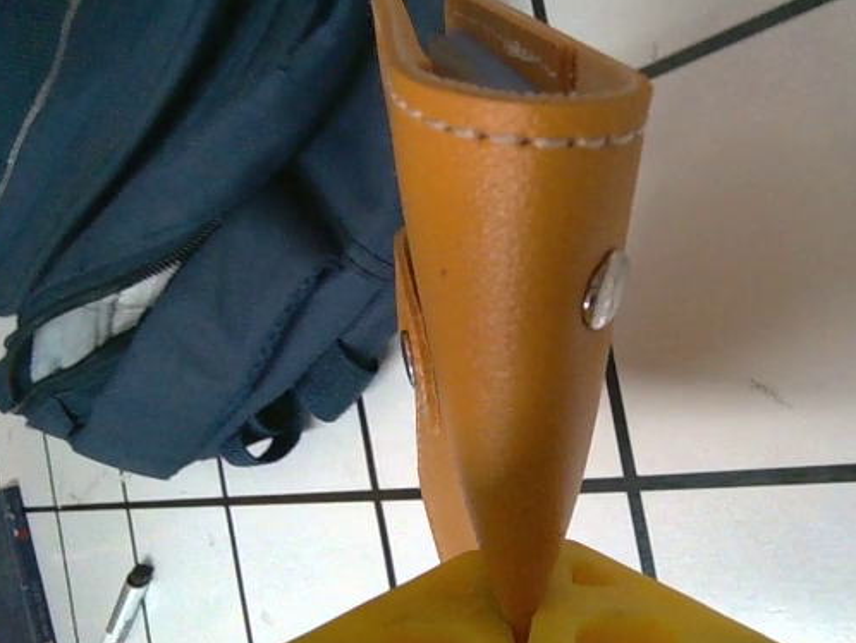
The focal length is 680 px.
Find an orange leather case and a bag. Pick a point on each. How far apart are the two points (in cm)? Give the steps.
Orange leather case: at (516, 183), depth ≈ 4.7 cm
Bag: at (177, 188), depth ≈ 18.0 cm
Gap across the image ≈ 9.2 cm
Depth gap = 18.0 - 4.7 = 13.3 cm
Distance = √(gap across the image² + depth gap²) = √(9.2² + 13.3²) = 16.2 cm
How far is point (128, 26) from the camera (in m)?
0.20
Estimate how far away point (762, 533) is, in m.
0.16
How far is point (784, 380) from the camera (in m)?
0.15
